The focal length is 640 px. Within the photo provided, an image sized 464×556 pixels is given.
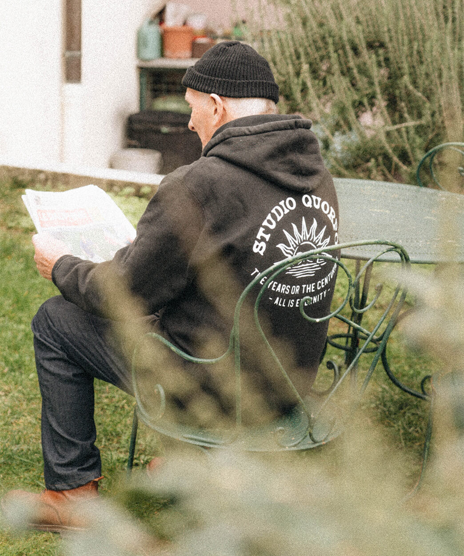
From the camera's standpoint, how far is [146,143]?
6477 millimetres

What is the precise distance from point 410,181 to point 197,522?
432 centimetres

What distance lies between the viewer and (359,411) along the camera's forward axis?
4.84 feet

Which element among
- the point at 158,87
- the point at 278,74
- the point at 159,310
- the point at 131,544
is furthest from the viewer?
the point at 158,87

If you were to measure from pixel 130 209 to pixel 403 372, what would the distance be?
243 cm

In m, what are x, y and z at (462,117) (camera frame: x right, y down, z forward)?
(1.44, -1.01, 4.03)

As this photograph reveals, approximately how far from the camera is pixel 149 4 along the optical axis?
6.61 meters

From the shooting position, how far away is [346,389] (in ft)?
8.83

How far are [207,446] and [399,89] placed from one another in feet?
12.0

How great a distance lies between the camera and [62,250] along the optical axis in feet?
5.59

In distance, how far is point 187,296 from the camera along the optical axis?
1567mm

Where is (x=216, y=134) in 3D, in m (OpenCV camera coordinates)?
(-0.04, -0.35, 1.57)

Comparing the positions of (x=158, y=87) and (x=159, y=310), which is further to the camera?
(x=158, y=87)

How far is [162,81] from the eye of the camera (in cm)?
697

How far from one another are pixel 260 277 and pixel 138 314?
0.36 meters

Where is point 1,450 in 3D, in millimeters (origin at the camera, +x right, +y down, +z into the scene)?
(-864, 646, 2408)

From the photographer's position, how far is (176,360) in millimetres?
1609

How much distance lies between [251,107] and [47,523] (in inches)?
50.9

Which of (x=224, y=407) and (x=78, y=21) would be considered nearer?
(x=224, y=407)

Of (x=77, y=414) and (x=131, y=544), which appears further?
(x=77, y=414)

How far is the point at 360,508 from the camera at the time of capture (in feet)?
1.40

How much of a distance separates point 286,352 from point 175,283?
0.33m

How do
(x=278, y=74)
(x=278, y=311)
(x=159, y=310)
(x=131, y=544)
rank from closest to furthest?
1. (x=131, y=544)
2. (x=278, y=311)
3. (x=159, y=310)
4. (x=278, y=74)
